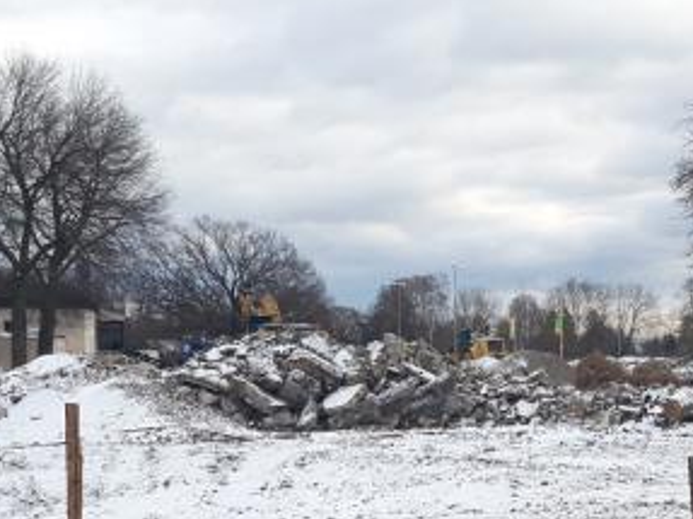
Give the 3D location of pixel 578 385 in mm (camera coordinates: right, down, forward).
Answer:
(6070, 3278, 28764)

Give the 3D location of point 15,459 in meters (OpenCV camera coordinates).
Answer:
(-5.18, 3.15, 17.55)

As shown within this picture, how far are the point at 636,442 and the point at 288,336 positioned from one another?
11.4 meters

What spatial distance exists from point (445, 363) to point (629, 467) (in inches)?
443

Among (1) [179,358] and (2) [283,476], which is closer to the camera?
(2) [283,476]

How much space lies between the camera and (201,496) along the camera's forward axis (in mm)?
15769

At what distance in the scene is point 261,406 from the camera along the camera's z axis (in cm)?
2399

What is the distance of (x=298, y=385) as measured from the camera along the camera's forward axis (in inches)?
963

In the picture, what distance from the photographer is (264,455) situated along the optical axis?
1827cm

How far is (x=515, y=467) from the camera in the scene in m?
16.8

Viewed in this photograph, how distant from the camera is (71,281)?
166ft

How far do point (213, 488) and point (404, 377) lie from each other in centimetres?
950

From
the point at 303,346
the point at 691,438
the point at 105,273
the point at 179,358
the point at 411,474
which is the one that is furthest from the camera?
the point at 105,273

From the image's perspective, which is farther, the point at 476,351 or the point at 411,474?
the point at 476,351

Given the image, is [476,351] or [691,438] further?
[476,351]

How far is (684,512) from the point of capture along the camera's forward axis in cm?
1309

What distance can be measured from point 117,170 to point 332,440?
94.2ft

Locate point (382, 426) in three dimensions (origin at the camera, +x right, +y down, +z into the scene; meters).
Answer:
(0.77, 3.56, 23.60)

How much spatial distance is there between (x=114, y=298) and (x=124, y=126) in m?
12.0

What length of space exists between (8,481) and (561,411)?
38.5 ft

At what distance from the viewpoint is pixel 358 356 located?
27185 mm

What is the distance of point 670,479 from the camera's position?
52.5ft

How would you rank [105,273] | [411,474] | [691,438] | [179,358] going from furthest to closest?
[105,273]
[179,358]
[691,438]
[411,474]
